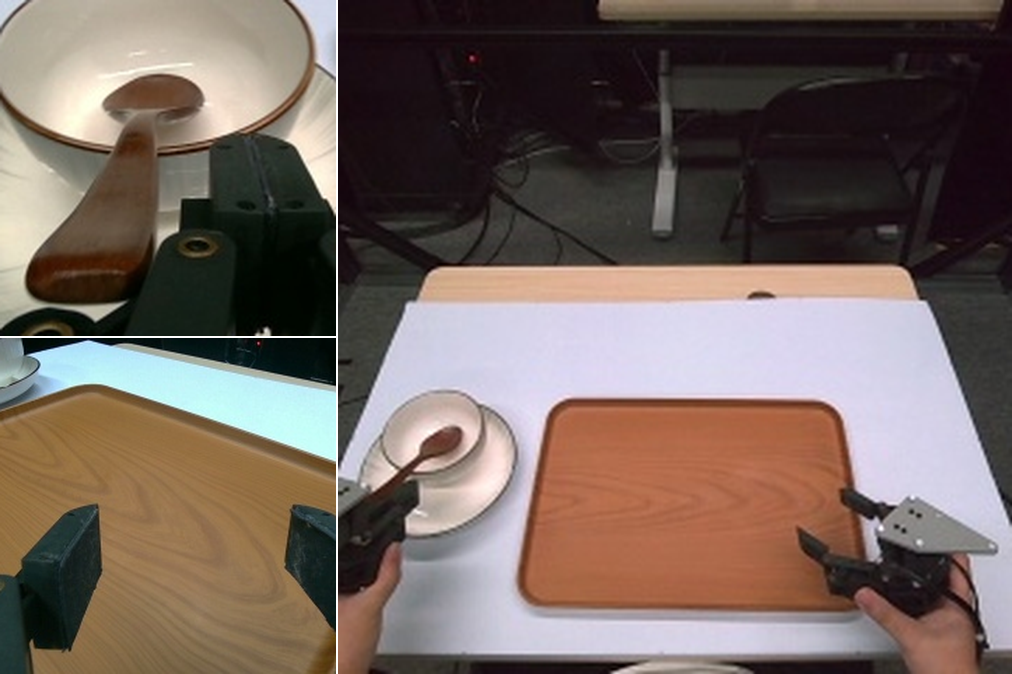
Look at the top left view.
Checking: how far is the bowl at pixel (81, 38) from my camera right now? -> The camera is 0.214 meters from the bowl at pixel (81, 38).
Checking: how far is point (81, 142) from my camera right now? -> The camera is 0.141 meters from point (81, 142).
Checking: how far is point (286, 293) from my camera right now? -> The camera is 0.084 meters from point (286, 293).
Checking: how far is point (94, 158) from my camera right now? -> The camera is 0.140 meters from point (94, 158).
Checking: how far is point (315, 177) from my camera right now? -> The camera is 0.207 meters from point (315, 177).
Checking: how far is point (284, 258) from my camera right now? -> The camera is 0.083 meters from point (284, 258).
